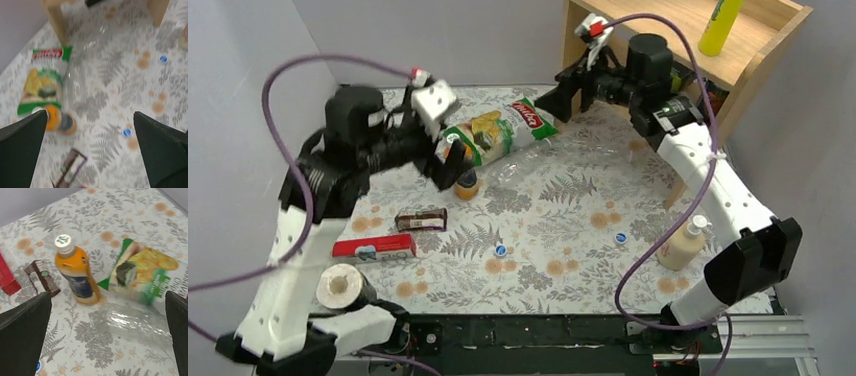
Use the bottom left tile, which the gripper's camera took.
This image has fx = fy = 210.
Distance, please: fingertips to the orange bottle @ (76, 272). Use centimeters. 25.1
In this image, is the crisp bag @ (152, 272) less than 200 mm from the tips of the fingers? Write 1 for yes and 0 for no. 0
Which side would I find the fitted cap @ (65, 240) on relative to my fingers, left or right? left
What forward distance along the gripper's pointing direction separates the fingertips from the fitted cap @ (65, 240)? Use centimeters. 18.5
